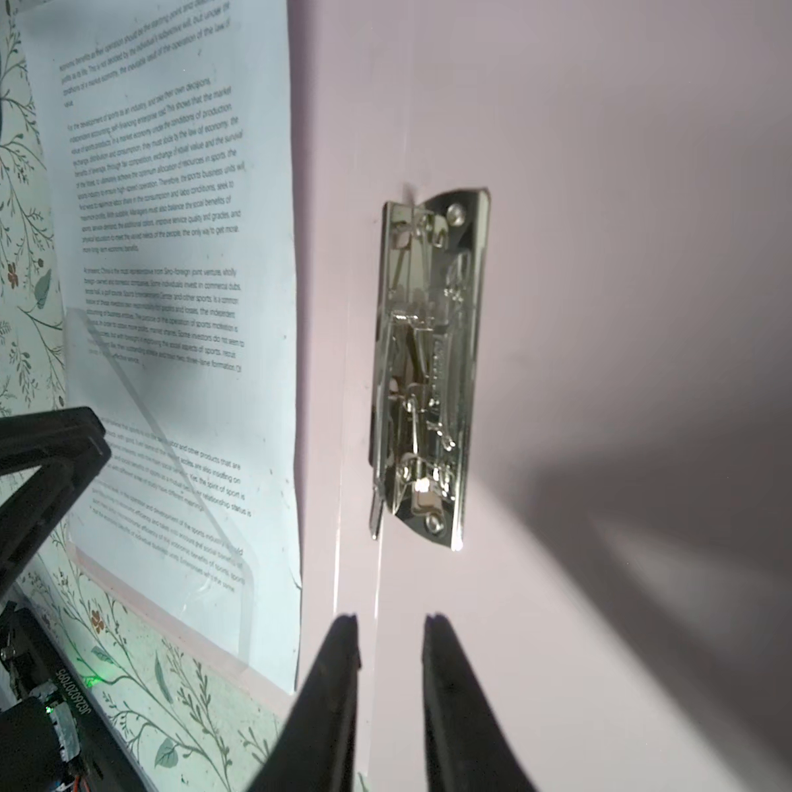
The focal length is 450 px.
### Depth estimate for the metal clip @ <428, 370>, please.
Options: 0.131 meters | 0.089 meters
0.131 meters

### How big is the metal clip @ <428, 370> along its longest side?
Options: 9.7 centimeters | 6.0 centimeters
9.7 centimeters

